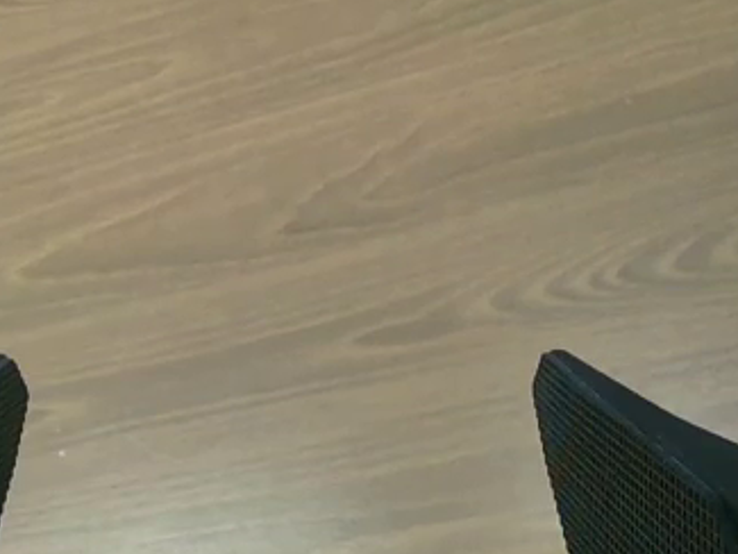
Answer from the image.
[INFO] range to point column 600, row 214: 38 cm
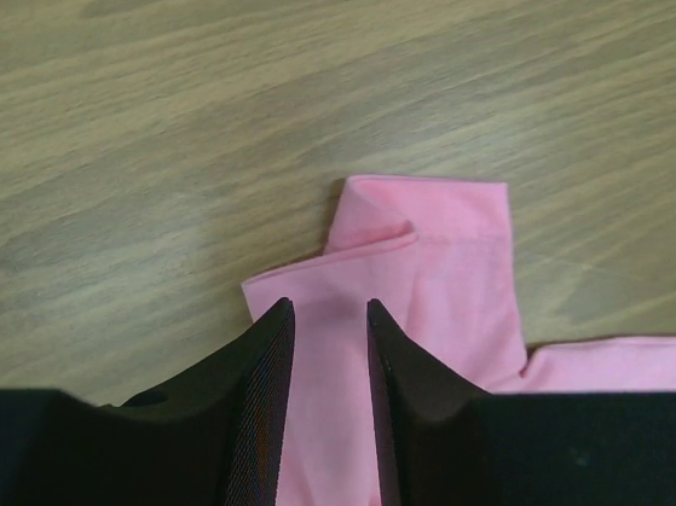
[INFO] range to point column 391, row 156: 18 cm
